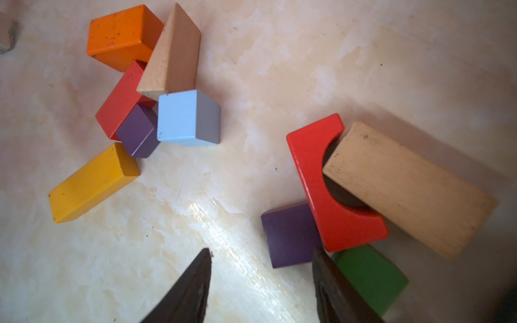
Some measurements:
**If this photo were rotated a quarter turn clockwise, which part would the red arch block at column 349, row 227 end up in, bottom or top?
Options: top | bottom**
bottom

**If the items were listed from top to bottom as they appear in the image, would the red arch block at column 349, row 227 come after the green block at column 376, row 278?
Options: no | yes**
no

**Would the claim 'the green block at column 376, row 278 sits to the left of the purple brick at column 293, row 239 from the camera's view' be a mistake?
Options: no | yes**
yes

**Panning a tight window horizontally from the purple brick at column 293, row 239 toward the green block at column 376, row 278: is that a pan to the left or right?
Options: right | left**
right

